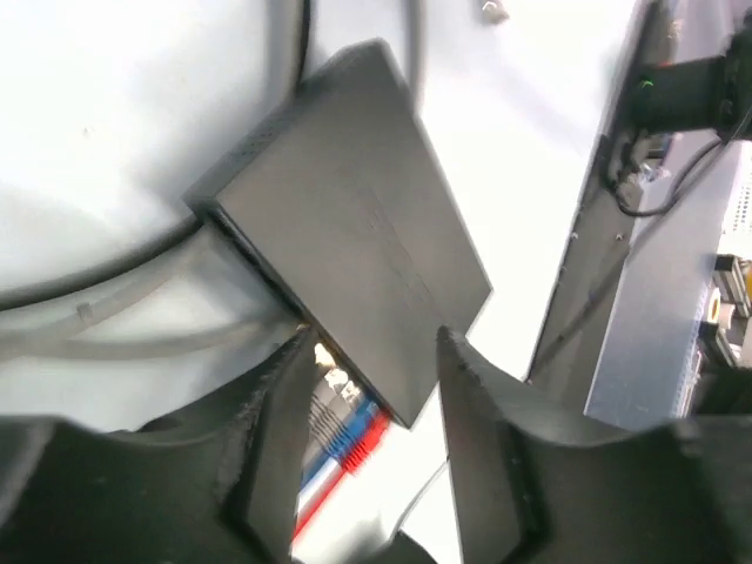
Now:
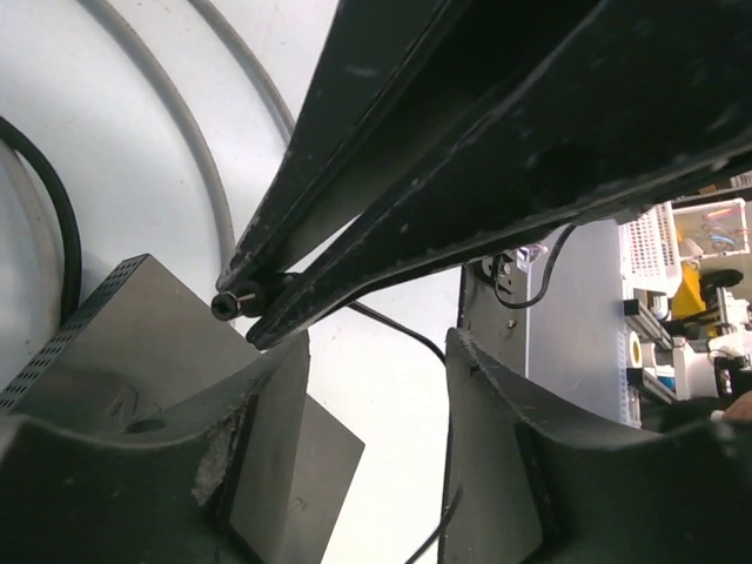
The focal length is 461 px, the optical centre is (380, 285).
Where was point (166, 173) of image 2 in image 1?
out of view
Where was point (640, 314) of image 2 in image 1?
[732, 272]
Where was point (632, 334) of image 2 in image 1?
[716, 290]
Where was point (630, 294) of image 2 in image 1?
[725, 250]
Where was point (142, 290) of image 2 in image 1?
[373, 77]
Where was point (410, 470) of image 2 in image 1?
[510, 339]
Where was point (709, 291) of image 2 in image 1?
out of view
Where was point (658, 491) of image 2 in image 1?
on the gripper
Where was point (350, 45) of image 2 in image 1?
moved
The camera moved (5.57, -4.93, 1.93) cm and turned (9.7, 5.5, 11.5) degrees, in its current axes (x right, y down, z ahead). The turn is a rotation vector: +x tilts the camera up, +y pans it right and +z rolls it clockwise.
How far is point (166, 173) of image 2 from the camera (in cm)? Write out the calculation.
Match in image 1: out of view, so can't triangulate
Depth by eye ≈ 22.1 cm
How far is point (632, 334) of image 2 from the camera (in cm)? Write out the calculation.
Match in image 1: (716, 290)
Lens distortion: small
With the camera's turn undone = (716, 290) rotated by (-9.7, -5.5, -11.5) degrees = (656, 306)
Disparity in y = 306 - 334 = -28 px
Pixels from centre = 306 - 285 = 21 px
Depth = (focal length * move down - pixels from centre * move ahead) / disparity = (461 * (-4.93) - 21 * 1.93) / (-28) = (-2272.73 - 40.53) / (-28) = -2313.26 / (-28) = 82.6 cm
